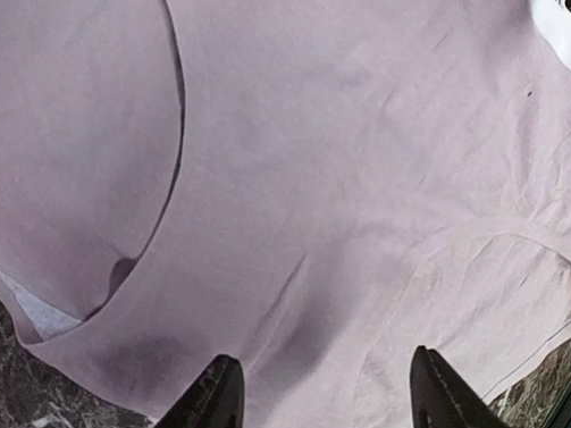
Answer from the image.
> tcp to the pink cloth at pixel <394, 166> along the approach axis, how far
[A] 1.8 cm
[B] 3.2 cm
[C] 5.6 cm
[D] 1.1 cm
C
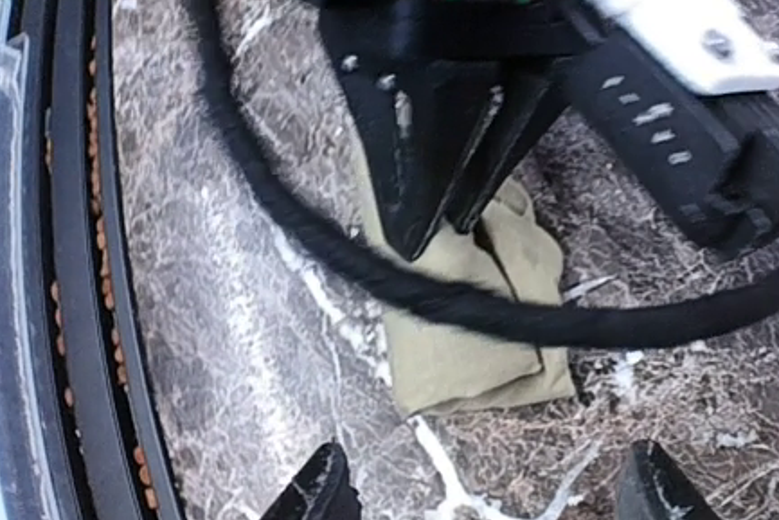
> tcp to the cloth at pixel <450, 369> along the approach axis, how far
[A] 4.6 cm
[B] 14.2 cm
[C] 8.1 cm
C
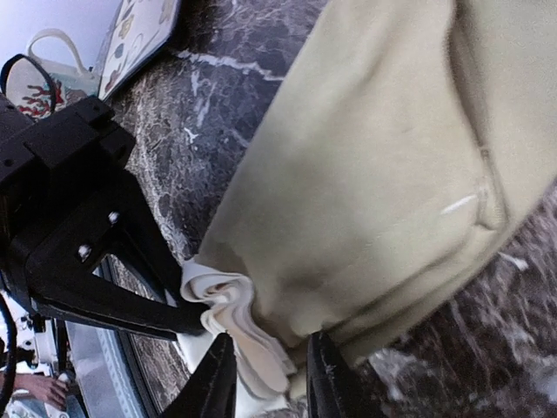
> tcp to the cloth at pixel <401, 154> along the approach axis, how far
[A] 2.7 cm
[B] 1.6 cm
B
